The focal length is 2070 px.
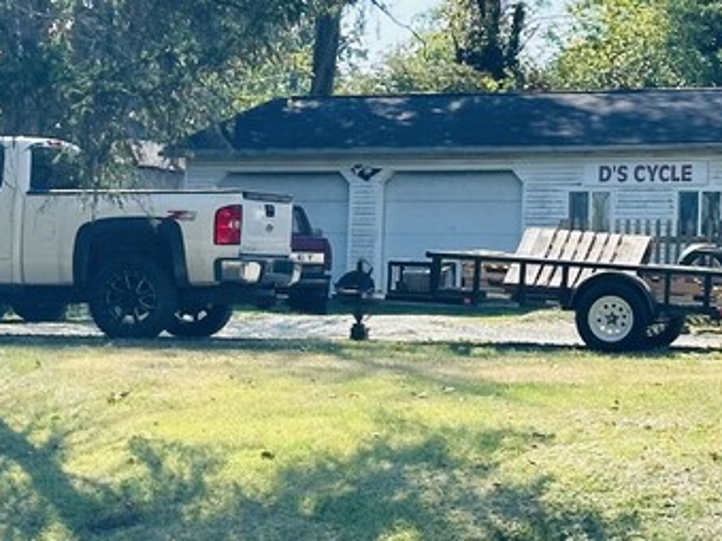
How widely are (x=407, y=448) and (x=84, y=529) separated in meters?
2.20

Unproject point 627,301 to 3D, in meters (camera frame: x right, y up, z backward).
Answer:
(2.54, -0.30, -19.68)

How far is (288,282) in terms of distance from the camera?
840 inches

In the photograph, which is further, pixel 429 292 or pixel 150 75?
pixel 429 292

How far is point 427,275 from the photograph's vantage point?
73.6ft

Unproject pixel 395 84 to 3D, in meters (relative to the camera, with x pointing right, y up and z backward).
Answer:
(1.01, 5.56, -61.55)

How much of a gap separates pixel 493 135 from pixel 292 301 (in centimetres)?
769

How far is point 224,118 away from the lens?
1677cm

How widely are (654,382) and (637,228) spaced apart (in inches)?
671

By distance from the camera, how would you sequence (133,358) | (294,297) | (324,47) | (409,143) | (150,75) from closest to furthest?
(150,75) < (133,358) < (294,297) < (409,143) < (324,47)

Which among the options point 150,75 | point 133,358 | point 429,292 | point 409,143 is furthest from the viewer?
point 409,143

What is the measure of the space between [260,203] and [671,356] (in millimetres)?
4663

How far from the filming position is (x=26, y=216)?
69.3ft

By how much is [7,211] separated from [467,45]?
34114mm

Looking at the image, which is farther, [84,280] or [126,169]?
[84,280]

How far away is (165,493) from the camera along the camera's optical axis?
13.4 m

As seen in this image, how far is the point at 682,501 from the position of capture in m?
12.4

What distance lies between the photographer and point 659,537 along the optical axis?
1200cm

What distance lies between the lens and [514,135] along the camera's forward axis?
34.3 metres

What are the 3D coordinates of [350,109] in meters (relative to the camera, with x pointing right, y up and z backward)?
(-0.19, 2.91, -37.34)

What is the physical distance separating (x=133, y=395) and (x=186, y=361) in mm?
1968

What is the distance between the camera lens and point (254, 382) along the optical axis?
1644 centimetres

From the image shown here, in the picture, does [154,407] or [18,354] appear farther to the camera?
[18,354]
